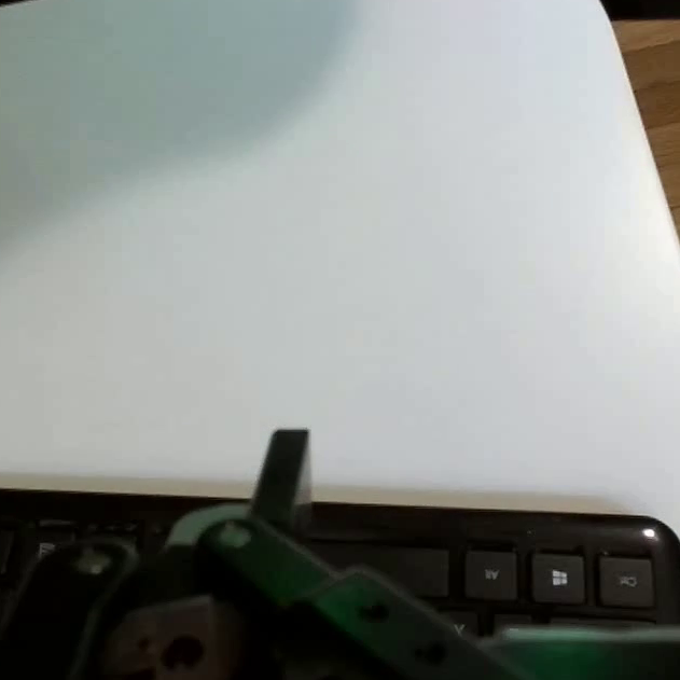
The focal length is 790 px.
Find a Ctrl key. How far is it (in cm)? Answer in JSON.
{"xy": [625, 582], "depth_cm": 27.8}
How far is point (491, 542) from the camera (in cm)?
28.8
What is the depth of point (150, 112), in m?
0.357
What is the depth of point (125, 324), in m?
0.334
